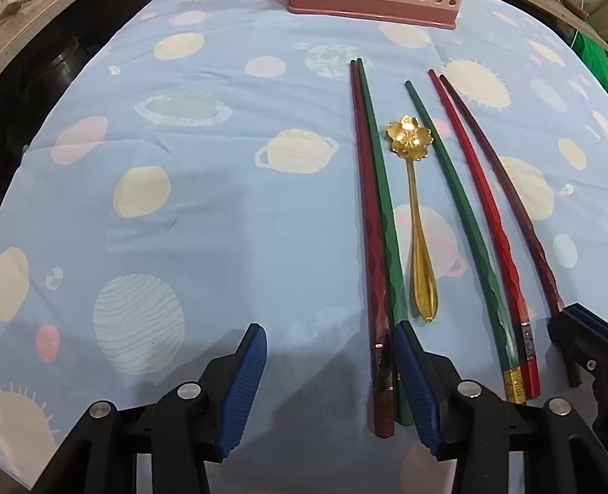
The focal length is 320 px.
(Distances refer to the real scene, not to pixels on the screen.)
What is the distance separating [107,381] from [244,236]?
0.096 m

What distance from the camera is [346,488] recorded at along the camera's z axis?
10.3 centimetres

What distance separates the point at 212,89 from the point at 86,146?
0.096m

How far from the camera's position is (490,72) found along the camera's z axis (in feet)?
0.743

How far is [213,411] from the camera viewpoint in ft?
0.240

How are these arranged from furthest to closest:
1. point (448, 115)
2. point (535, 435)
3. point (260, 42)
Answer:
1. point (260, 42)
2. point (448, 115)
3. point (535, 435)

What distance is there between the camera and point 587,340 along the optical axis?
104mm

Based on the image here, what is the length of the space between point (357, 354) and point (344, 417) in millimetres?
28

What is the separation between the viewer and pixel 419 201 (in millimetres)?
162

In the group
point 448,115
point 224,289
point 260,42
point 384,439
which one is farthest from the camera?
point 260,42

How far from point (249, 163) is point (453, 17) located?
295 millimetres

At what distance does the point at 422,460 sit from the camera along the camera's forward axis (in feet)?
0.353

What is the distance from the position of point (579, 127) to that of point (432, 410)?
0.322 meters

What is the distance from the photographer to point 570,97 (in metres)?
0.235

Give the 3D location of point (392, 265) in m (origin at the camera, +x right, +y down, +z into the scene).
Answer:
(0.041, 0.009, 0.143)

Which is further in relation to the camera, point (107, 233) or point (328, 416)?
point (107, 233)

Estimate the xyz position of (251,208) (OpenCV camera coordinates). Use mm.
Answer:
(-26, -19, 155)

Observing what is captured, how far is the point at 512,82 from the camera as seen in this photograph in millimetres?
225

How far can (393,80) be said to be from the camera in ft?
0.679

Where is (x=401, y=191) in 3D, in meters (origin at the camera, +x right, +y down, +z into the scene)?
(0.052, -0.030, 0.164)

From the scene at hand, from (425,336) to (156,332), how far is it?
0.121 meters

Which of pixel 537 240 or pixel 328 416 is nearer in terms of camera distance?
pixel 328 416
